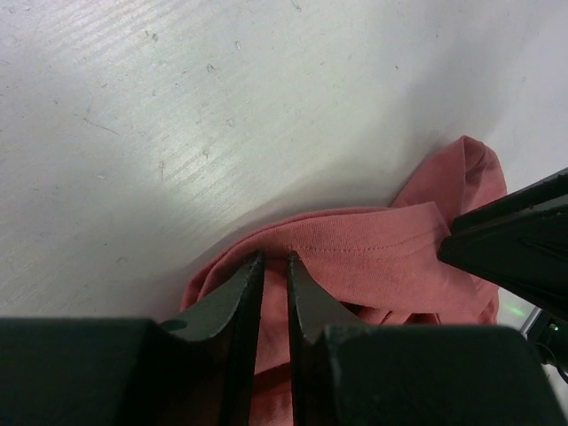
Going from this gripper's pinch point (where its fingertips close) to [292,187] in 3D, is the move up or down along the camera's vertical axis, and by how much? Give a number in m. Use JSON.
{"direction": "up", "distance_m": 0.037}

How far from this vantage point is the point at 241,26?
118mm

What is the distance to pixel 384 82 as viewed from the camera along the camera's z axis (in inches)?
6.55

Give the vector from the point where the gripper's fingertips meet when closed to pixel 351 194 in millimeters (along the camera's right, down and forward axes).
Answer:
(39, -35, 25)

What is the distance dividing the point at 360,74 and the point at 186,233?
0.10 metres

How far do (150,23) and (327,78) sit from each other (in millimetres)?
72

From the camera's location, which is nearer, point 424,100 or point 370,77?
point 370,77

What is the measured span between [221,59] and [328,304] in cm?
8.7

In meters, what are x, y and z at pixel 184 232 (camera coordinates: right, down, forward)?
(-0.038, 0.006, 0.125)

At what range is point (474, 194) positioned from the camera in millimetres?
208

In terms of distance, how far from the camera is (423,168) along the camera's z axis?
0.646 feet

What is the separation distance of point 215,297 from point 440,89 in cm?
17.3

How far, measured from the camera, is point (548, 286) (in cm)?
14.5

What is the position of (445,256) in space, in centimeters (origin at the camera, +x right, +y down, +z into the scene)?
(7.7, 2.0, 17.1)

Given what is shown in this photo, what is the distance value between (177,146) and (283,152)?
0.144 feet

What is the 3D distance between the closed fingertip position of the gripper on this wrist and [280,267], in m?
0.006

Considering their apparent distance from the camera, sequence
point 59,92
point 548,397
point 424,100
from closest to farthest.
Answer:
point 548,397, point 59,92, point 424,100

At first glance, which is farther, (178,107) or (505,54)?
(505,54)

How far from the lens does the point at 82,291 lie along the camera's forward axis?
0.362ft

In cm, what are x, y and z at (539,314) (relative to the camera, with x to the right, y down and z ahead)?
(31.5, 12.5, 43.2)

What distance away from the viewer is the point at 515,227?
14.4 cm

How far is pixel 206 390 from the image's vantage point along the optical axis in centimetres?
5.6

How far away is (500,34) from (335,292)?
0.20 m

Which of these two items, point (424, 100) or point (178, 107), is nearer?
point (178, 107)

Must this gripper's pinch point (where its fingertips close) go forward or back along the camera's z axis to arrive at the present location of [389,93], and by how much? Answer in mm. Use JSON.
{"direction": "forward", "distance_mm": 22}

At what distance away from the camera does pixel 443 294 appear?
0.610ft

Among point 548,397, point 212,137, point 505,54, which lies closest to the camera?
point 548,397
